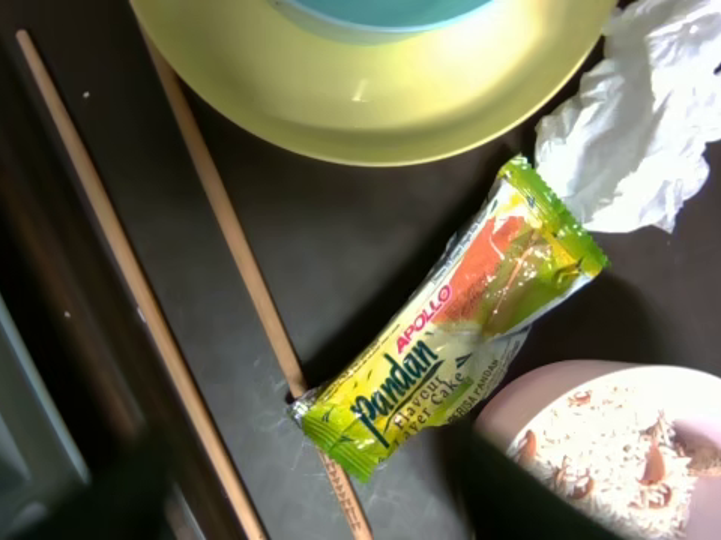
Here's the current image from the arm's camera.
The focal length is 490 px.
Input: To slide the bowl at (711, 410) to the nearest side edge of the photo, which way should it move, right or left?
Output: right
Input: If you cut the picture in two and binned the half with the part of the bowl at (711, 410), which half, left or right, did you bin?
Output: right
